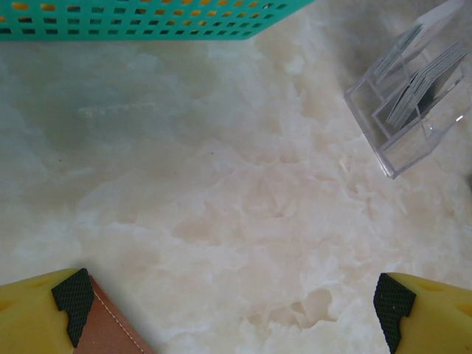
Operator: The brown card holder at pixel 103,332, left of the hand or right of it?
Robot: left
Operator: So how far away from us is the brown card holder at pixel 103,332 in this picture?
Robot: 15.4 centimetres
Operator: vertical offset of the brown card holder at pixel 103,332 from the tool axis in the tool frame?
Robot: down: 6.9 centimetres
